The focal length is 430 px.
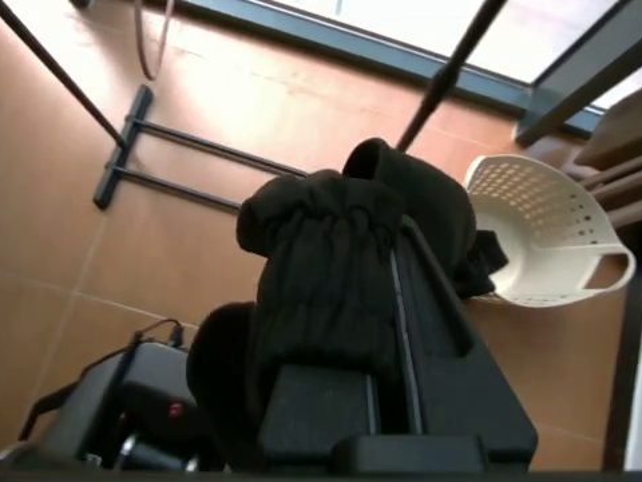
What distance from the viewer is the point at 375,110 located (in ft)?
4.690

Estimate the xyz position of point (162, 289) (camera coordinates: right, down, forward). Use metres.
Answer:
(-0.464, 0.144, 1.288)

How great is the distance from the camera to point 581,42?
1157 millimetres

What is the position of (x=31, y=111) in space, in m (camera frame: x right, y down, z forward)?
(-0.891, -0.398, 1.355)

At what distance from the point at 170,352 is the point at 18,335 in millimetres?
548

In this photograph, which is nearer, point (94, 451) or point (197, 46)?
point (94, 451)

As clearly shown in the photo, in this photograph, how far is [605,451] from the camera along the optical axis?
130.2 cm

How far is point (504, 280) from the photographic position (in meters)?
1.357

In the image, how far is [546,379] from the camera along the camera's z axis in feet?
4.375

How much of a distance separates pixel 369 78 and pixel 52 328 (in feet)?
4.057

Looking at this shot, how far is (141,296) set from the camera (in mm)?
1281

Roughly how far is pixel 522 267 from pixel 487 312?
18.4 cm

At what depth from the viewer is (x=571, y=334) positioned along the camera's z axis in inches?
53.77

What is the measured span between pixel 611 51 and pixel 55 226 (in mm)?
1567

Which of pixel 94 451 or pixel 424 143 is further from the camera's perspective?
pixel 424 143

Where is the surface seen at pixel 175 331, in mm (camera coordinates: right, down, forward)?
(-351, 220, 1063)

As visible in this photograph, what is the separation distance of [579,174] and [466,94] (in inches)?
18.97

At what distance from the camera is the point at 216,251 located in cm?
131.6

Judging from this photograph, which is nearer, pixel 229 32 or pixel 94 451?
pixel 94 451

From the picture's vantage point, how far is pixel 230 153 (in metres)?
1.366

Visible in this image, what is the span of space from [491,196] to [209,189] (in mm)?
871
